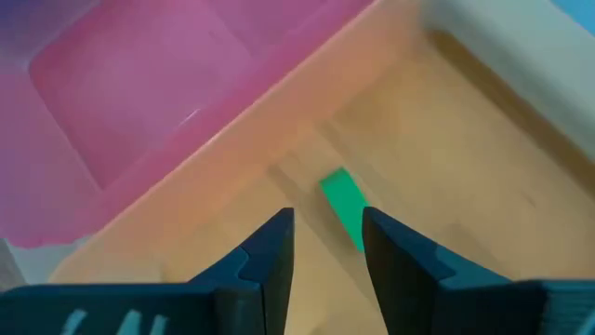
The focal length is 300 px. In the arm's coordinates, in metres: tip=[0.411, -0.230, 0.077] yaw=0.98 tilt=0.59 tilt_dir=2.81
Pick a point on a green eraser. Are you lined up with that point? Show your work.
Green eraser: at (343, 205)
Where the gripper would land: (340, 225)
Offset right in the image ≈ 0.002 m
Offset up in the image ≈ 0.011 m
Image right, in the arm's axes = (cos(yaw), sin(yaw)) = (cos(0.98), sin(0.98)) = (0.557, 0.830)
Image up, in the arm's axes = (-sin(yaw), cos(yaw)) = (-0.830, 0.557)
Move = offset right × image right + offset up × image up = 0.002 × (0.557, 0.830) + 0.011 × (-0.830, 0.557) = (-0.008, 0.008) m
Target = tip + move = (0.411, -0.230) + (-0.008, 0.008) = (0.403, -0.222) m
Distance to move = √((-0.008)² + 0.008²) = 0.011 m
Lined up (within 0.02 m)? 0.011 < 0.02, so yes
